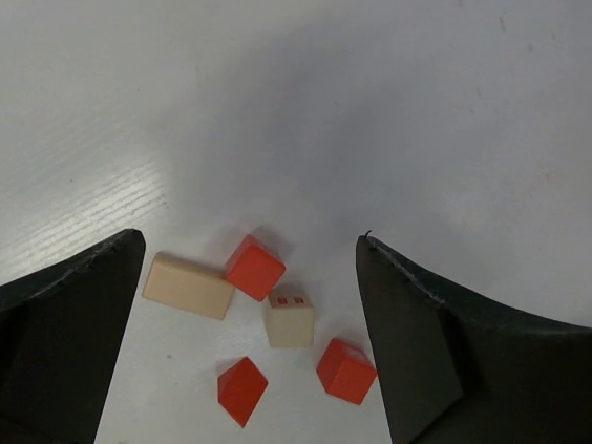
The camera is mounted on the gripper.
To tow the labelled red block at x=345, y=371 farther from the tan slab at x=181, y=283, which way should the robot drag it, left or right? right
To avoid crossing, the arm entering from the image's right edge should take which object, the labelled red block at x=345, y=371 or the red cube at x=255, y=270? the labelled red block
